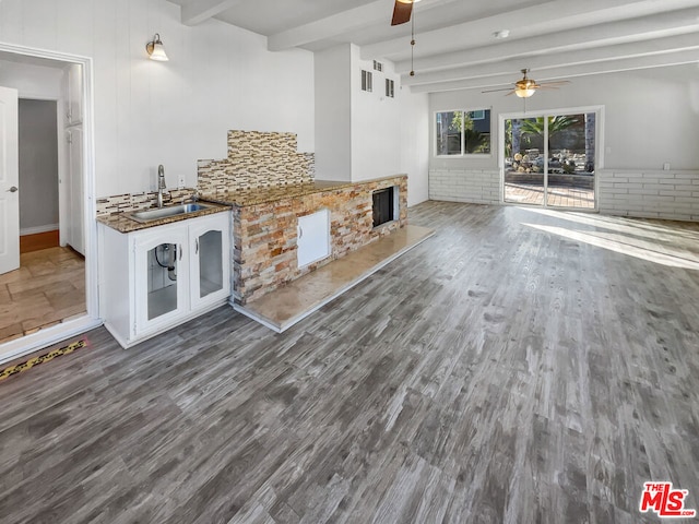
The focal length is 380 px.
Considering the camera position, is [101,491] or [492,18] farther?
[492,18]

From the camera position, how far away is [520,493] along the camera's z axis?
5.42 ft

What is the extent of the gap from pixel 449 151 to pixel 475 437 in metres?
9.22

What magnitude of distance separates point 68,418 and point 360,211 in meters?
4.03

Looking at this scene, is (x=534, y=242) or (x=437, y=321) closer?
(x=437, y=321)

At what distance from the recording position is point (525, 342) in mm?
2975

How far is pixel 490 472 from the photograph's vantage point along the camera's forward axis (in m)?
1.77

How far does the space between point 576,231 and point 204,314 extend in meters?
6.24

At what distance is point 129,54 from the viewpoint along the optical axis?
10.7 feet

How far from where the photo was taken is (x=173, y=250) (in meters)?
3.12

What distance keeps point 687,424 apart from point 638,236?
5423 millimetres

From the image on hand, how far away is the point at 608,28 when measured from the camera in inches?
187

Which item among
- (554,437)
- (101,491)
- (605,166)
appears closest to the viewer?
(101,491)

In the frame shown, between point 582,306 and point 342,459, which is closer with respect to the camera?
point 342,459

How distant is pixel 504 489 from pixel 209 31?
459 centimetres

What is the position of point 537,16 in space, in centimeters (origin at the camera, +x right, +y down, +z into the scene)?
(202, -263, 411)

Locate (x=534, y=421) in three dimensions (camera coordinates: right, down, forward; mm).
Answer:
(1015, 877, 2098)

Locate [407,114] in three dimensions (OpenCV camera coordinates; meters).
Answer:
(1.36, -3.44, 8.89)

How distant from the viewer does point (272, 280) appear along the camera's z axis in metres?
3.90

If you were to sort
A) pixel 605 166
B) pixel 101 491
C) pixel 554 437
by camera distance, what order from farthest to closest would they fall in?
pixel 605 166, pixel 554 437, pixel 101 491

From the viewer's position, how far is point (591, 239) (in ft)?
20.2

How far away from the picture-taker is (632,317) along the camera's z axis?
3371mm

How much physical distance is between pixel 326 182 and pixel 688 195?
7233mm
